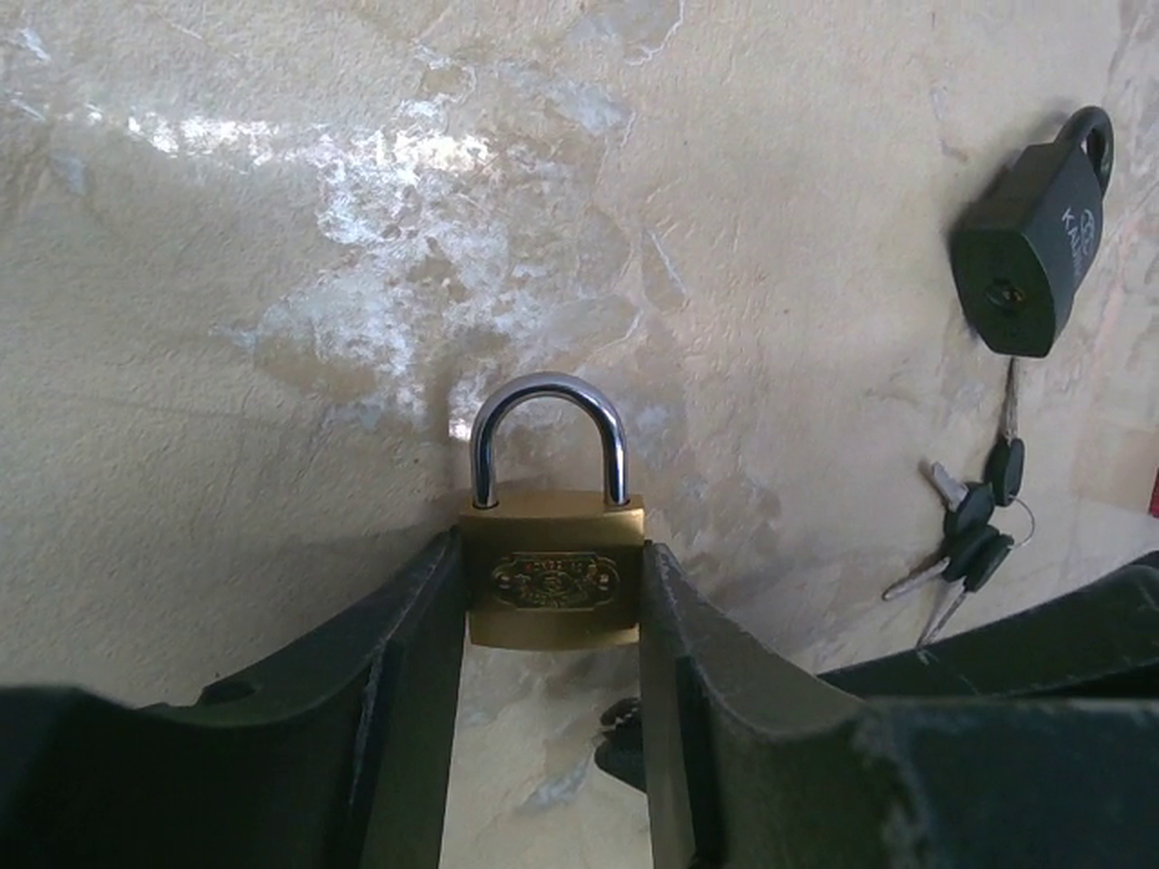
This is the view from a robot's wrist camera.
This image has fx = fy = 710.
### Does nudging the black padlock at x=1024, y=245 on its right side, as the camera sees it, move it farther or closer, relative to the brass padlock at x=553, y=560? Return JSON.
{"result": "closer"}

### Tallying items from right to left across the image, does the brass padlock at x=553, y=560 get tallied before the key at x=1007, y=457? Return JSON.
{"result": "no"}

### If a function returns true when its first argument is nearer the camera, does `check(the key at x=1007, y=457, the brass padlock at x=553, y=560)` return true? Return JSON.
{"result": "no"}

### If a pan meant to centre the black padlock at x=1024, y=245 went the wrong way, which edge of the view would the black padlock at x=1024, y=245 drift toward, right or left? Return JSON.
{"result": "right"}

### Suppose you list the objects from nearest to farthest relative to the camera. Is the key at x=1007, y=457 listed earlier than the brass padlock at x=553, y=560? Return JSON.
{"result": "no"}

